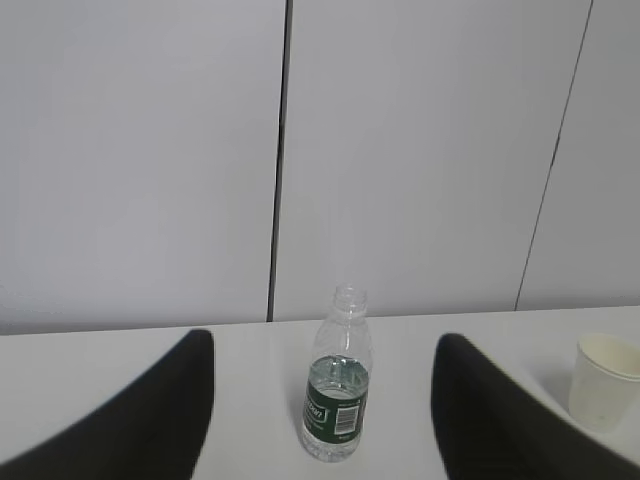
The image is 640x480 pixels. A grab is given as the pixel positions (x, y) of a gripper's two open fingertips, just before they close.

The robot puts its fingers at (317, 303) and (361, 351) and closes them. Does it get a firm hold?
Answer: Yes

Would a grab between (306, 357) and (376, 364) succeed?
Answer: No

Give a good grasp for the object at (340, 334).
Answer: [[314, 324], [377, 333]]

